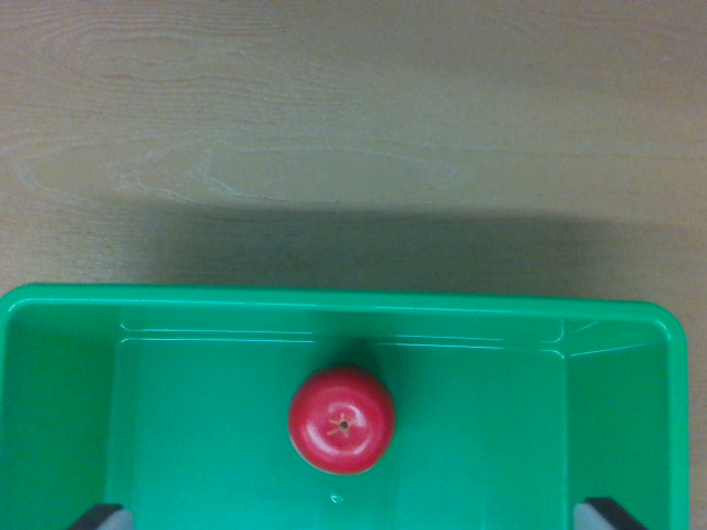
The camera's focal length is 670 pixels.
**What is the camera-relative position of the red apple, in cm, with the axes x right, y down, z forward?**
(-1.0, 9.0, 44.6)

